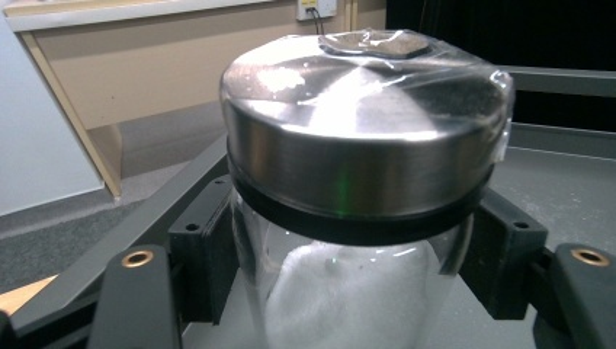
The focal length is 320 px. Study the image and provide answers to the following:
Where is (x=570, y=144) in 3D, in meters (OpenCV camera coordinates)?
(0.193, -0.022, 0.230)

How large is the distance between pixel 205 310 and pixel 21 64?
132.7 cm

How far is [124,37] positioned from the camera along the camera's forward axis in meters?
1.087

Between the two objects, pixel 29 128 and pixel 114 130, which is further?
pixel 114 130

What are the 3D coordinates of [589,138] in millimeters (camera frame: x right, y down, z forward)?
(200, -26, 222)

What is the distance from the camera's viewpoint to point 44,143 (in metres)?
1.136

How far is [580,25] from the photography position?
863mm

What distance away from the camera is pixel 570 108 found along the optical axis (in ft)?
2.907

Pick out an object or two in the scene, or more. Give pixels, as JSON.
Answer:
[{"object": "glass jar", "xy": [347, 277]}, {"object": "steel lid", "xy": [363, 137]}]

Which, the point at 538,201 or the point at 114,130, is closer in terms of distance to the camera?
the point at 538,201

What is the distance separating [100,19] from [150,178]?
679 millimetres

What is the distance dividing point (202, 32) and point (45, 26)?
474 mm

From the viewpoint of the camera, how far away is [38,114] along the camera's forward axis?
108.0 centimetres

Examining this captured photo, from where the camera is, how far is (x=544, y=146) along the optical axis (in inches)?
9.43

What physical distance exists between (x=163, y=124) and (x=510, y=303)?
1984mm

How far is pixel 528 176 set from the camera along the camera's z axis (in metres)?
0.232

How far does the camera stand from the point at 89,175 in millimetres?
1271
